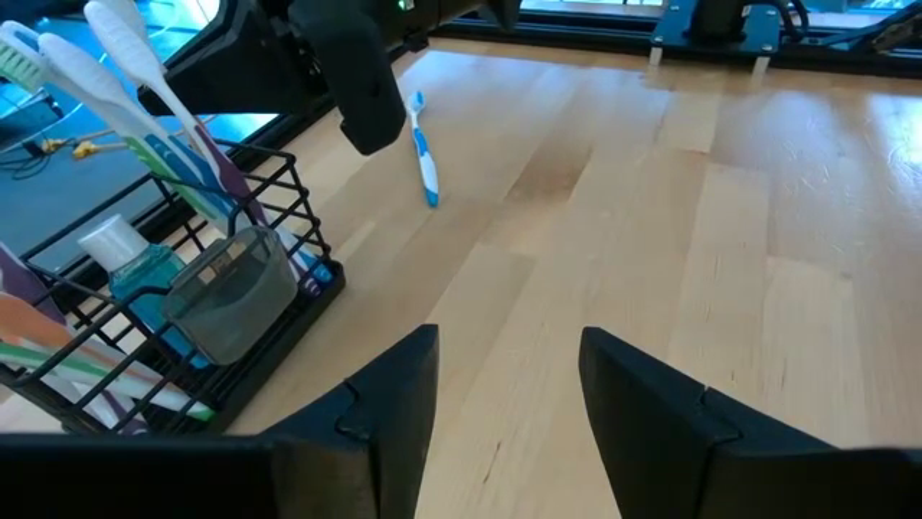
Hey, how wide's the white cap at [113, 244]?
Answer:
0.023 meters
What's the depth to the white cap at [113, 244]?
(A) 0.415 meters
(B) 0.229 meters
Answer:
B
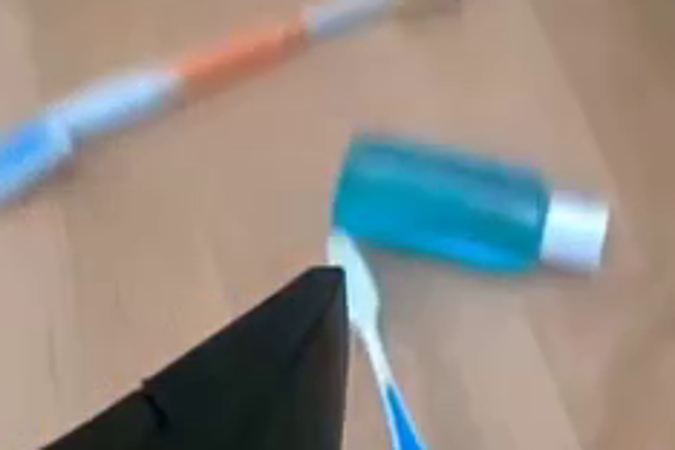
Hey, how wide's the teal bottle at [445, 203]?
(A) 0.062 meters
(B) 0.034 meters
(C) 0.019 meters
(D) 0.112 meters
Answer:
B
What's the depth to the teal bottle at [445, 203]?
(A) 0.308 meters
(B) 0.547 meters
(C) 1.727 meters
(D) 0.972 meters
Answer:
A
